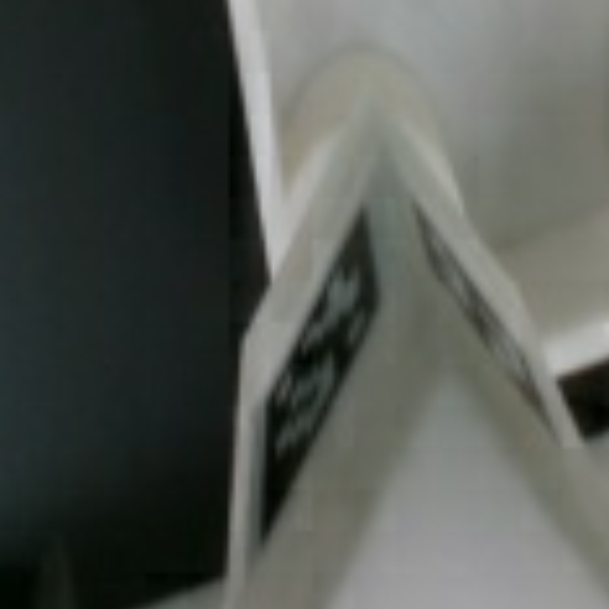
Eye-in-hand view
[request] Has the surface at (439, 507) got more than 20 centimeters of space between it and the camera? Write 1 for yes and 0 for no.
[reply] 0
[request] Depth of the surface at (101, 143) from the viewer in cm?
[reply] 15.7 centimeters
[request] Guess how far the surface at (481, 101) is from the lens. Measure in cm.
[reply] 15.4 centimeters
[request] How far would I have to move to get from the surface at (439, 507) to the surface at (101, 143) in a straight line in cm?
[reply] 10.5 centimeters
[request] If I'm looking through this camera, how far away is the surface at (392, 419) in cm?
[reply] 7.1 centimeters
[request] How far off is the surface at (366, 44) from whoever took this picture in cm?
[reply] 15.1 centimeters
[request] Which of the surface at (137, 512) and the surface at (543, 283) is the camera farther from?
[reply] the surface at (137, 512)
